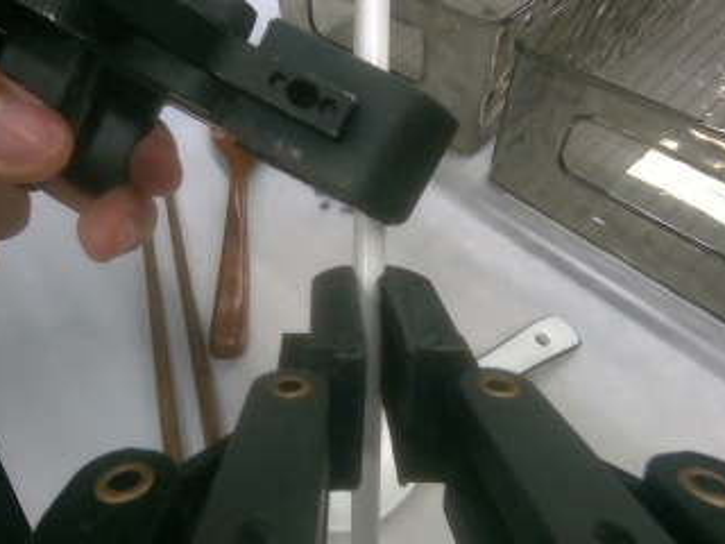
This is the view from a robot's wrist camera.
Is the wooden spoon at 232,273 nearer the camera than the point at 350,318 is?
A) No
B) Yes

A

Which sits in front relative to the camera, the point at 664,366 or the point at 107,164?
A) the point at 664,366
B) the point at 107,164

B

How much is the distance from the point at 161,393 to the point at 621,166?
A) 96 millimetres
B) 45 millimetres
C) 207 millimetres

C

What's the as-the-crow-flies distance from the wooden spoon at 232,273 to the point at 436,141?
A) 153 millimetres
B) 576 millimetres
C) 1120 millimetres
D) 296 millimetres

A

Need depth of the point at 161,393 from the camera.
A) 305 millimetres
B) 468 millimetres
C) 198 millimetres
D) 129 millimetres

C

